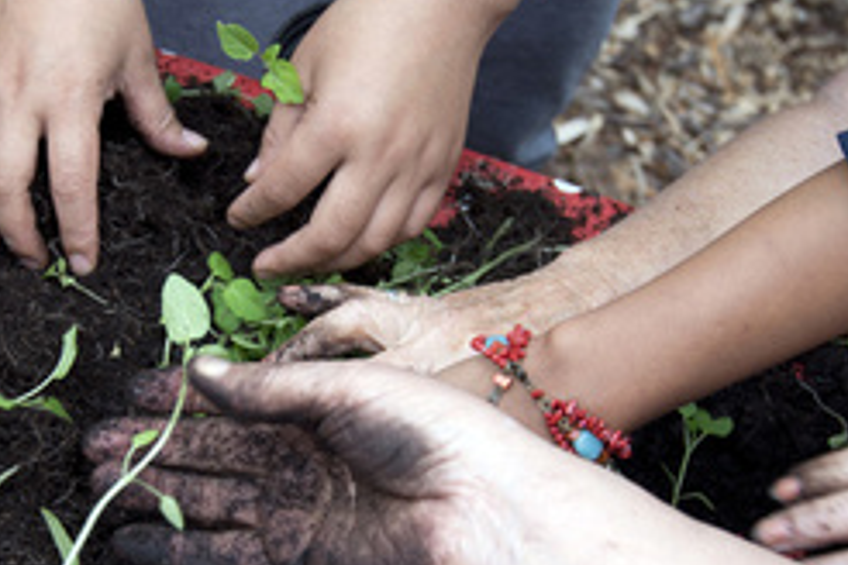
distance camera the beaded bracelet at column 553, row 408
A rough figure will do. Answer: 20in
